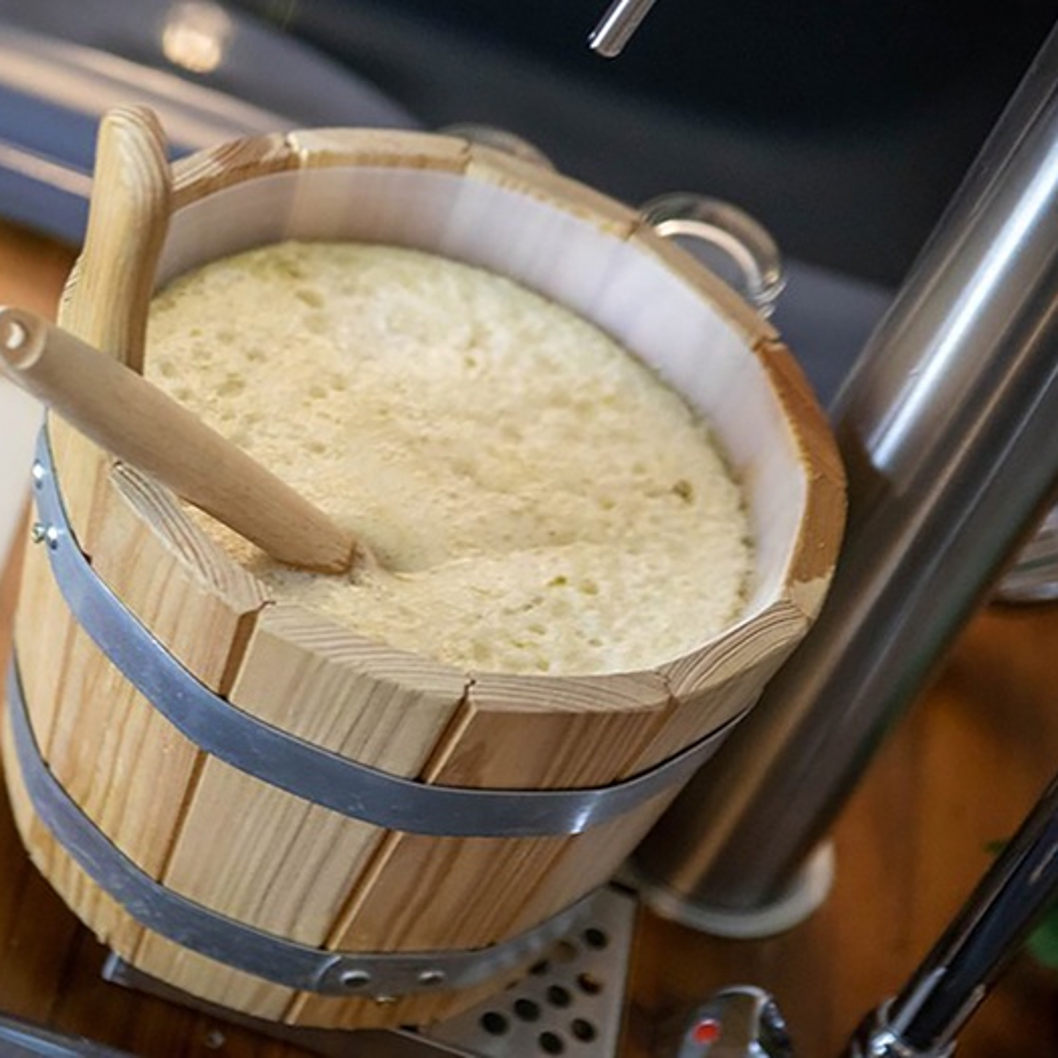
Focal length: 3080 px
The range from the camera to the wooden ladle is nine hundred sixty-eight millimetres.
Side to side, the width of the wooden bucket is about two hundred forty-eight millimetres.
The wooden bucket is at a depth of nine hundred ninety-two millimetres.
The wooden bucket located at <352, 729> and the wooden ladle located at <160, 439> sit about one hundred fourteen millimetres from each other.
